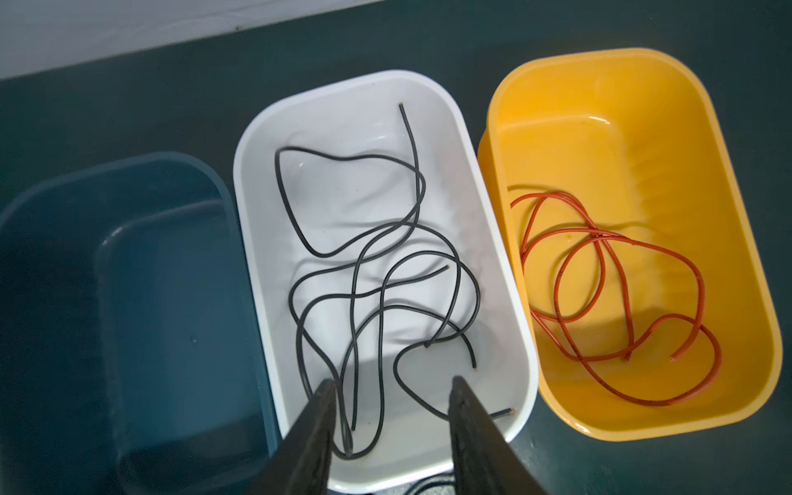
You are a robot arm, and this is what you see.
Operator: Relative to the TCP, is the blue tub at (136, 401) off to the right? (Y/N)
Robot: N
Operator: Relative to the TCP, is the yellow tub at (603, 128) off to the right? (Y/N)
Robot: Y
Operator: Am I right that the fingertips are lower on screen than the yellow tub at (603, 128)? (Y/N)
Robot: Y
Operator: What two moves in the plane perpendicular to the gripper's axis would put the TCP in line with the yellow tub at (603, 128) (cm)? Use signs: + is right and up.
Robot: [20.2, 5.8]
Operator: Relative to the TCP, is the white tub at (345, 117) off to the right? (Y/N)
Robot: N
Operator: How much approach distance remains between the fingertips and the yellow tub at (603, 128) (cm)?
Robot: 21.0
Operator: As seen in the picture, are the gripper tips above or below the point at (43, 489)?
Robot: above
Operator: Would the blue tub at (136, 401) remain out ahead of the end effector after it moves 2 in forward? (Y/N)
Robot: Y
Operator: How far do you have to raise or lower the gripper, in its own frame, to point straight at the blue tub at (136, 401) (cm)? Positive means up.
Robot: -12.6
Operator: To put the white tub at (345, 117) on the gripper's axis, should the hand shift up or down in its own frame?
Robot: up
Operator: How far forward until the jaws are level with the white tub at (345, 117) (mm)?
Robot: 179
